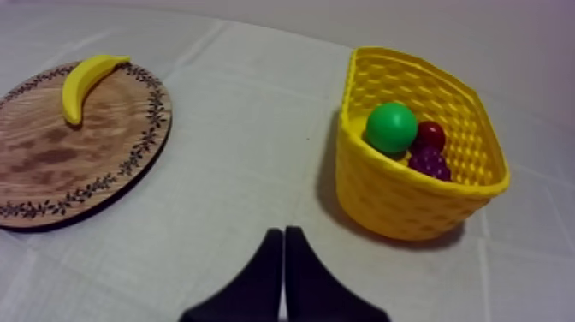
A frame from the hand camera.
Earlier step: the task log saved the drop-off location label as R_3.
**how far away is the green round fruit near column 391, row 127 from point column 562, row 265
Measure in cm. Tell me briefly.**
Somewhere around 31.5 centimetres.

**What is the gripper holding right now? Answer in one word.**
Nothing

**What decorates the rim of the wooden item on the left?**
A dark leafy vine pattern

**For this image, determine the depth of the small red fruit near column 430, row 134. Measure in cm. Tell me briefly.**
Looks like 39.7 centimetres.

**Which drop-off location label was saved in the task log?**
R_3

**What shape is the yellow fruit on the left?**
It is long and curved.

